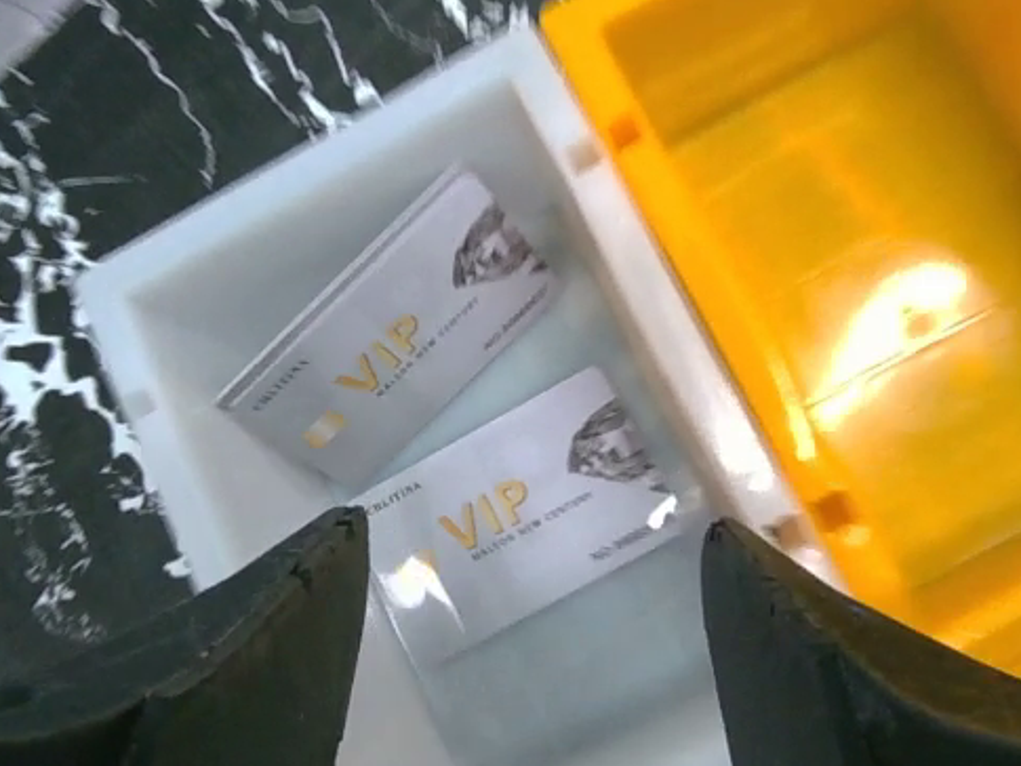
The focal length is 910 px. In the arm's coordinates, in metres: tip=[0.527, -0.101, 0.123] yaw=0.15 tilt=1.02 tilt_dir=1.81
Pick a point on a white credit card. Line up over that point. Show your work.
White credit card: pixel (447, 287)
Going straight down, the gripper lands at: (594, 539)
Error right in the picture ~ -0.036 m
Error up in the picture ~ 0.065 m
Picture right, in the arm's axes = (cos(yaw), sin(yaw)) = (cos(0.15), sin(0.15)) = (0.989, 0.149)
Picture up, in the arm's axes = (-sin(yaw), cos(yaw)) = (-0.149, 0.989)
Move = error right * picture right + error up * picture up = -0.036 * (0.989, 0.149) + 0.065 * (-0.149, 0.989) = (-0.045, 0.059) m
Goal = tip + move = (0.527, -0.101) + (-0.045, 0.059) = (0.482, -0.042) m
Length of the move = sqrt((-0.045)**2 + 0.059**2) = 0.074 m
Lined up before moving (within 0.02 m)? 0.074 >= 0.02, so no
